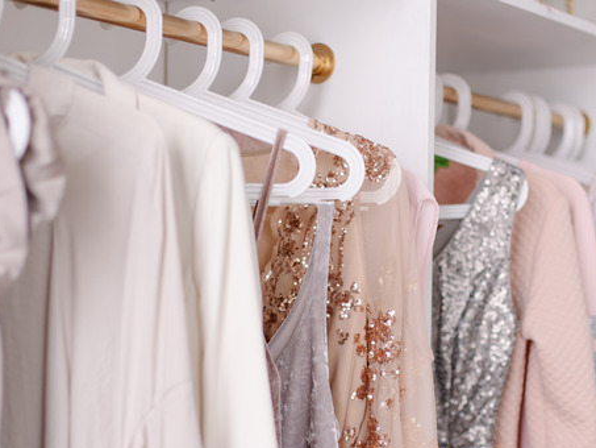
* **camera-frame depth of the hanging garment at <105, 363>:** 5 ft.
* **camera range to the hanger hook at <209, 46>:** 6 ft.
